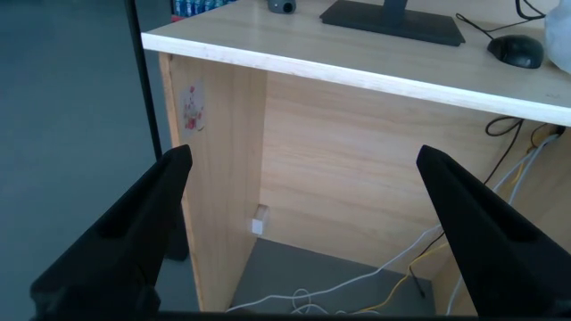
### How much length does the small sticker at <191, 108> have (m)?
Roughly 0.084m.

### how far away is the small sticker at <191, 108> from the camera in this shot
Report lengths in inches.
Roughly 18.5in.

